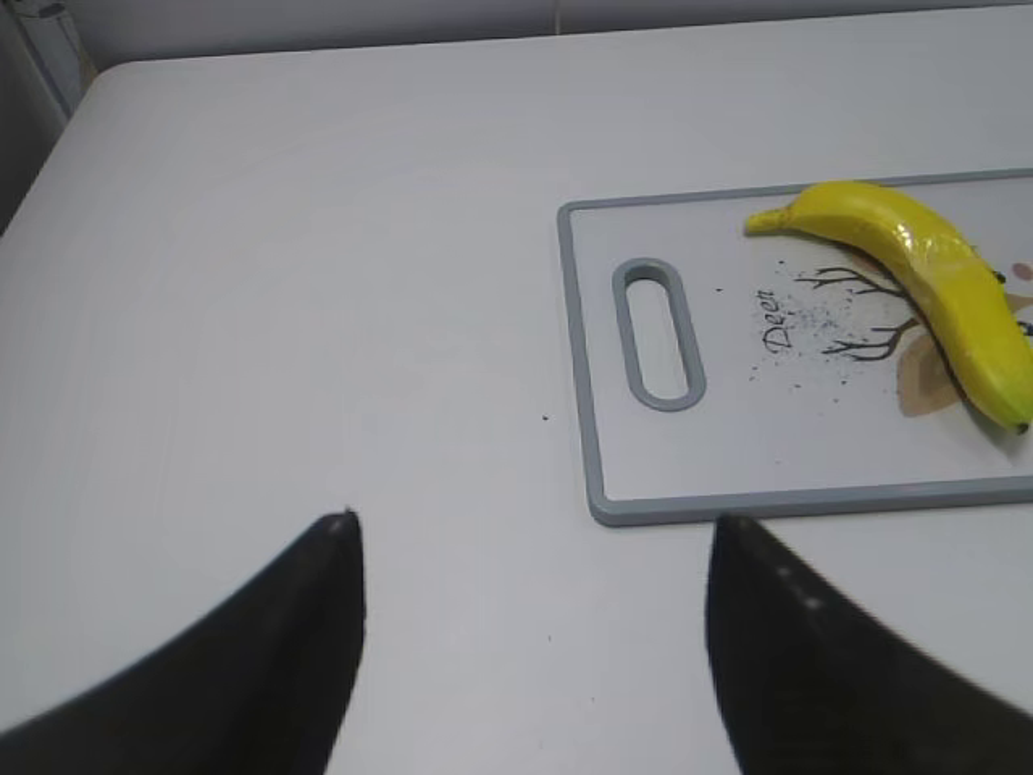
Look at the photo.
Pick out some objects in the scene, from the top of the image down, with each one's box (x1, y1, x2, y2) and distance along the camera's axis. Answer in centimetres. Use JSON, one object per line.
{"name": "white cutting board", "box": [560, 171, 1033, 525], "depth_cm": 40.3}
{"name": "yellow banana", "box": [746, 181, 1033, 431], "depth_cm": 40.2}

